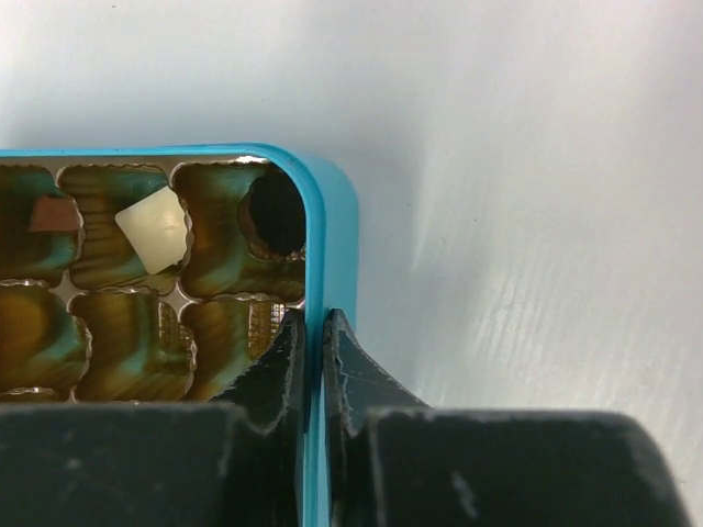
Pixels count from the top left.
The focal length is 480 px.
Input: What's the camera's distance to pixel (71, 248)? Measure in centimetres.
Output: ~16.8 cm
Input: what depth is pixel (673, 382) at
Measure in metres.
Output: ~0.170 m
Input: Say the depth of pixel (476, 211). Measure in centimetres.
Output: ~17.4 cm
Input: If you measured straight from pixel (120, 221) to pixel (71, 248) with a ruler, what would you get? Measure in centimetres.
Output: ~2.2 cm
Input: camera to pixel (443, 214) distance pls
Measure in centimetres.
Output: ~17.6 cm
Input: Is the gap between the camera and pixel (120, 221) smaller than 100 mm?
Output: No
